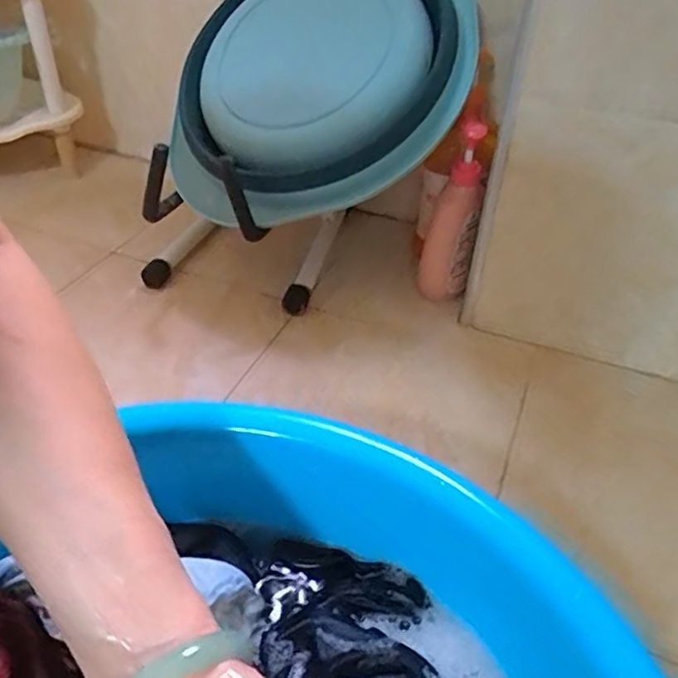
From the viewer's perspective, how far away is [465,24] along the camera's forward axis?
661 mm

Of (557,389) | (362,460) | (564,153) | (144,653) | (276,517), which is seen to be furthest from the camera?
(557,389)

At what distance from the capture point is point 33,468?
0.870 ft

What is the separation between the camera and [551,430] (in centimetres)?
65.8

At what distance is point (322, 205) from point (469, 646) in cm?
46.9

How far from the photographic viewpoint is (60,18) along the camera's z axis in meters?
1.05

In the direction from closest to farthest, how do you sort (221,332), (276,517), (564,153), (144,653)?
(144,653)
(276,517)
(564,153)
(221,332)

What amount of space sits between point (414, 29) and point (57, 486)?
60.4 cm

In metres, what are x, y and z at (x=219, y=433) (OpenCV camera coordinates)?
(-0.082, 0.065, 0.420)

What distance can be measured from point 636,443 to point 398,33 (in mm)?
512

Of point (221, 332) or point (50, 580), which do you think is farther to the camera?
point (221, 332)

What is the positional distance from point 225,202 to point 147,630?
529mm

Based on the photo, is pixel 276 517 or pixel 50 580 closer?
pixel 50 580

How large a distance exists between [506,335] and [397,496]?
0.43 m

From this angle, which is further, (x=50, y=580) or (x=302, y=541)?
(x=302, y=541)

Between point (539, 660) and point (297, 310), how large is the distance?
53.1 centimetres

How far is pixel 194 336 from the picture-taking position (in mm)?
754

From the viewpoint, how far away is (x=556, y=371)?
2.357ft

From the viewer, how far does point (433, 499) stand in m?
0.37

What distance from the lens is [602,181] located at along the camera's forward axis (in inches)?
23.96

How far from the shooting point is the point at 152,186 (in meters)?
0.69

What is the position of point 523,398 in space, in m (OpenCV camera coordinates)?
(0.206, 0.066, 0.690)

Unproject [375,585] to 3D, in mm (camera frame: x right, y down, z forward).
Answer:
(24, 162, 405)
